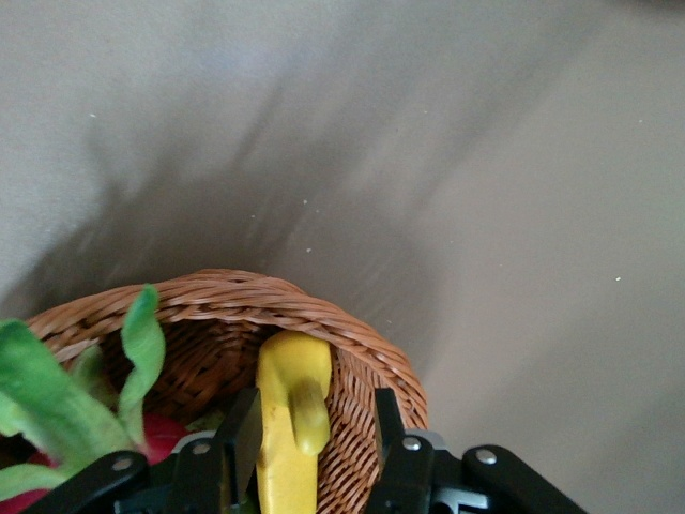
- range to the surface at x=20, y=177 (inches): 7
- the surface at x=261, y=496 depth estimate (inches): 10
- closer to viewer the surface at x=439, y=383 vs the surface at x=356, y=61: surface at x=356, y=61
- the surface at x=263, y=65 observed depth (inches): 8
